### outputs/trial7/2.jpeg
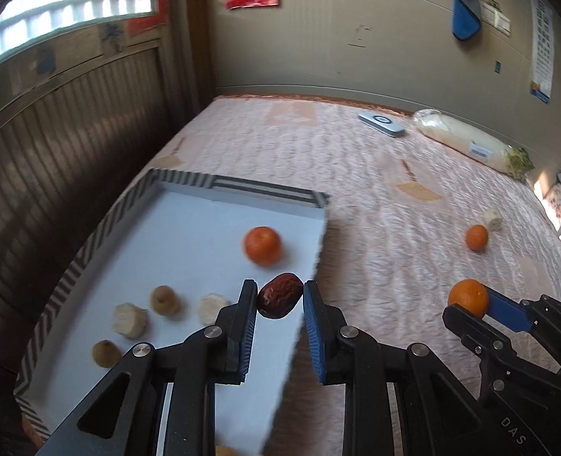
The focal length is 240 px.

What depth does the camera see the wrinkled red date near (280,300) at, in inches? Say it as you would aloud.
four inches
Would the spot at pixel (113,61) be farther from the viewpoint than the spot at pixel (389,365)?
yep
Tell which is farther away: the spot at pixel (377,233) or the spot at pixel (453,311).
the spot at pixel (377,233)
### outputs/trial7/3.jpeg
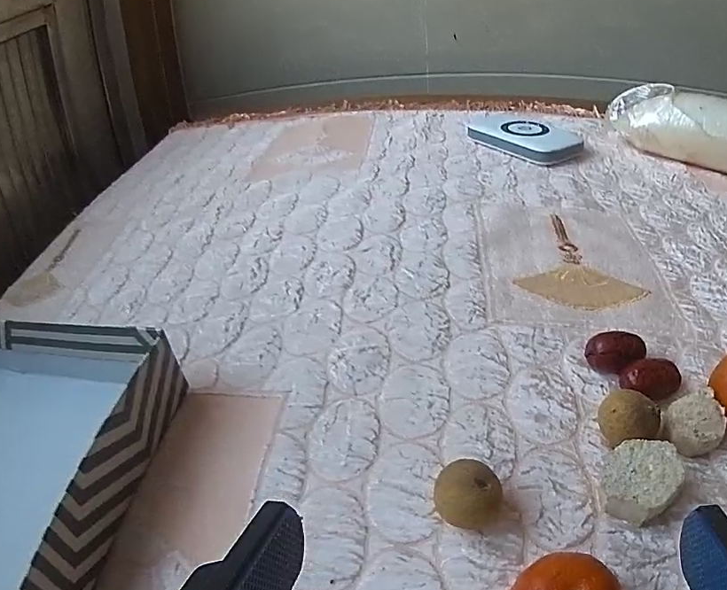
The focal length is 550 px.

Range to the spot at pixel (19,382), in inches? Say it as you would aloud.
eleven inches
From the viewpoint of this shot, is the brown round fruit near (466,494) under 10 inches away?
yep
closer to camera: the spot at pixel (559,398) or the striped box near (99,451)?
the striped box near (99,451)
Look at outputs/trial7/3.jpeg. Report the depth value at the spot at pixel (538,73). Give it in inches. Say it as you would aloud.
twenty-eight inches
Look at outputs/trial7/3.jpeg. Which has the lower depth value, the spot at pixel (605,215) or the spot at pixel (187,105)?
the spot at pixel (605,215)
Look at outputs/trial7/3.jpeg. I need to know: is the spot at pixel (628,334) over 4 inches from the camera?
yep
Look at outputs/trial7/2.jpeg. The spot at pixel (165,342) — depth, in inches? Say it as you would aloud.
six inches
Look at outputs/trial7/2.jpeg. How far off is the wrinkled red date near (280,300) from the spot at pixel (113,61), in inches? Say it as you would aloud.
twenty-one inches
